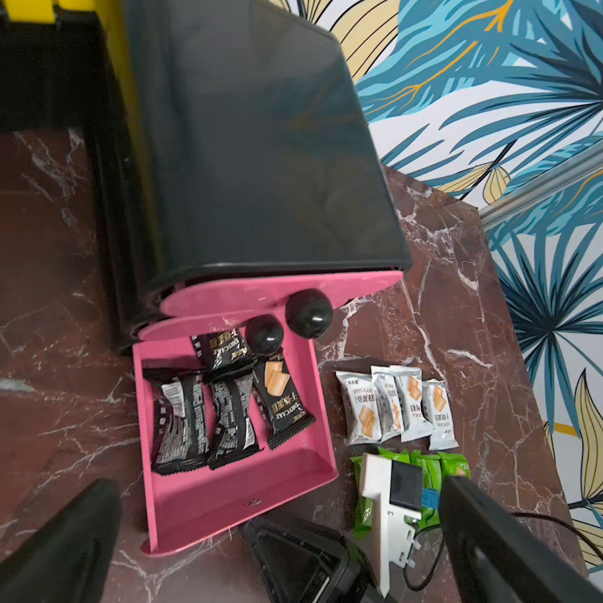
<question>For the gripper to line up with the pulled-out pink drawer at (240, 496), what vertical move in the tool frame is needed? Roughly is fine.</question>
<answer>Down: 19 cm</answer>
<question>tcp to the pulled-out pink drawer at (240, 496) along the approach axis, how far
Roughly is fine.</question>
<answer>13 cm</answer>
<question>lateral offset of the pulled-out pink drawer at (240, 496) from the gripper fingers? Roughly is fine.</question>
<answer>Left: 3 cm</answer>
